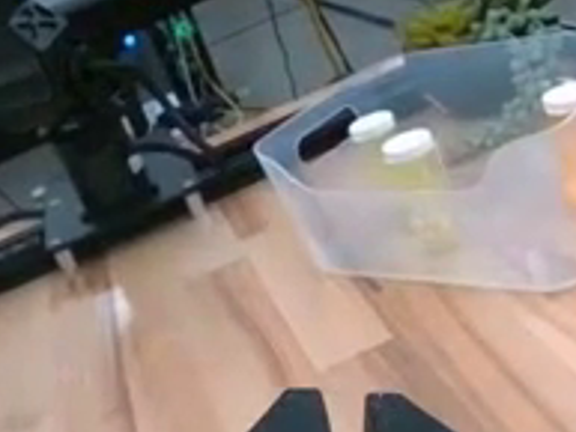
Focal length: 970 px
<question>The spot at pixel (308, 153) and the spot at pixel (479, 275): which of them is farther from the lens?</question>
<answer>The spot at pixel (308, 153).</answer>
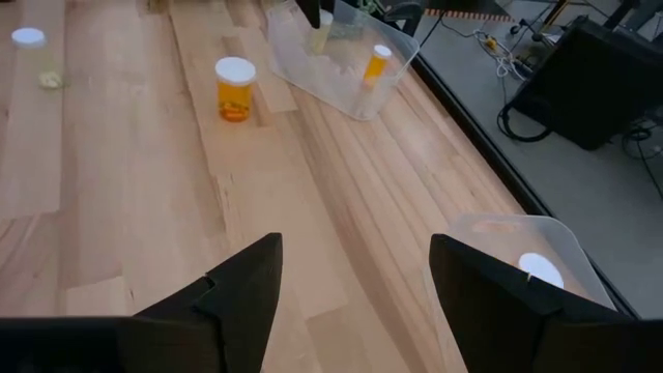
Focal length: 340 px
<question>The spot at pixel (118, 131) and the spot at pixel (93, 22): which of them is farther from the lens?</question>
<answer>The spot at pixel (93, 22).</answer>
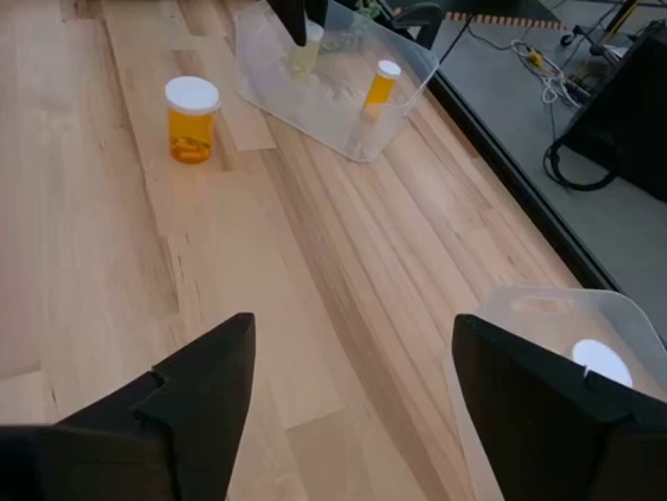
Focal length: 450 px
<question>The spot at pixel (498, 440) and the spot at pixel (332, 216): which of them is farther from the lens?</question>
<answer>The spot at pixel (332, 216).</answer>
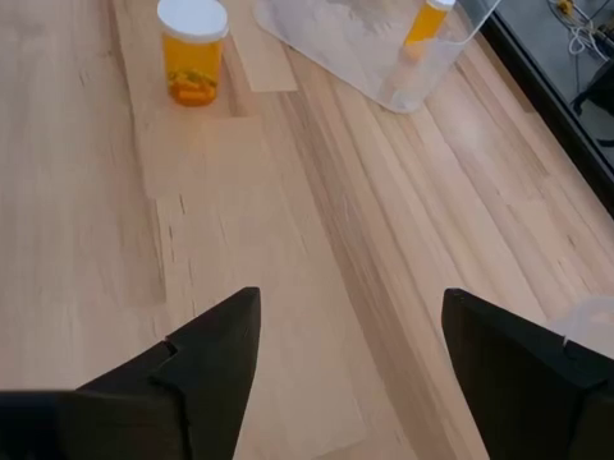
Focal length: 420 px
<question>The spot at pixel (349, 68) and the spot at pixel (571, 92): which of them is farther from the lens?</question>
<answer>The spot at pixel (571, 92).</answer>
